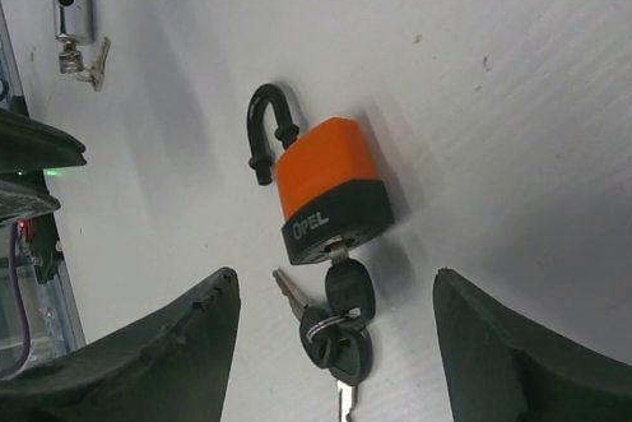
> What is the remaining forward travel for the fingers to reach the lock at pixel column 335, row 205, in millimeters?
About 27 millimeters, forward only.
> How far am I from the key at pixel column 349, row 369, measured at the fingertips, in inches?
About 2.3 inches straight-line.
